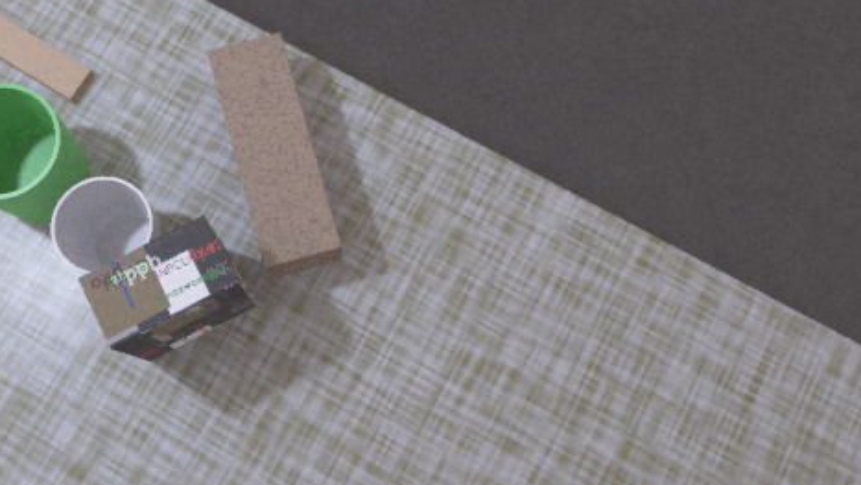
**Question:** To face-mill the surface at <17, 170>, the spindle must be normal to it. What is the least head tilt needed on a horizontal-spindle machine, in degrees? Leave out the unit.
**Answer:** 90

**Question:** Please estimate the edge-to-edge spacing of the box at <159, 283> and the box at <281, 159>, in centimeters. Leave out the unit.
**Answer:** 1.9

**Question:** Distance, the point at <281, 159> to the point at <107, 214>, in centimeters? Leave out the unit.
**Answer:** 14.4

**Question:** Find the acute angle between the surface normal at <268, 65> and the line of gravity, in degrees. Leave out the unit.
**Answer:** 0

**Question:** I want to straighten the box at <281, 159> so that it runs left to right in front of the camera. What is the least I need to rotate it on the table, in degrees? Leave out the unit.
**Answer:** 73

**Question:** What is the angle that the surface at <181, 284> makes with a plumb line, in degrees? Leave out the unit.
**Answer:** 90

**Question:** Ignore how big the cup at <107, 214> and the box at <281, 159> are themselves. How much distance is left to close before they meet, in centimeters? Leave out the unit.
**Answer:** 6.5

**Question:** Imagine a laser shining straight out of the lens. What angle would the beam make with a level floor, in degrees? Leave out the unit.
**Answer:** 77

